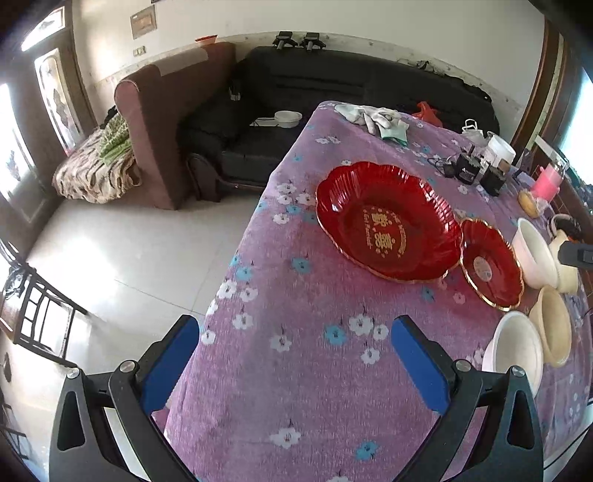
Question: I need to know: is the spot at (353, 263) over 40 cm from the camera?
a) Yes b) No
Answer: b

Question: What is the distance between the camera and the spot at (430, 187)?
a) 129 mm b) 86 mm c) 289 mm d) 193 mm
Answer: c

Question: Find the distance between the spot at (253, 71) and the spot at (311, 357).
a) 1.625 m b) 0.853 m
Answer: a

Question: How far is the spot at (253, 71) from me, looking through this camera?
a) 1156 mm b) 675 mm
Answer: a

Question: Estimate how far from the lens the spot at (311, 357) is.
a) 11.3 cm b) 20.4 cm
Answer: b

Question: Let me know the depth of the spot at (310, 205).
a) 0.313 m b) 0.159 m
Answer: a

